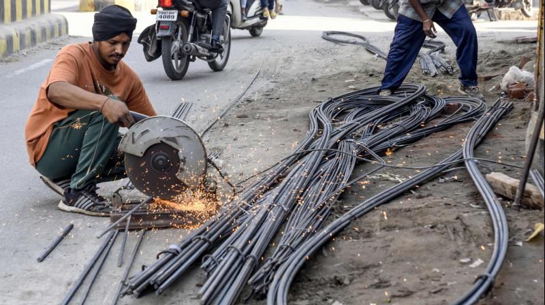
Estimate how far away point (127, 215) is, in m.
4.160
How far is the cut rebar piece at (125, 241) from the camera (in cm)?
395.9
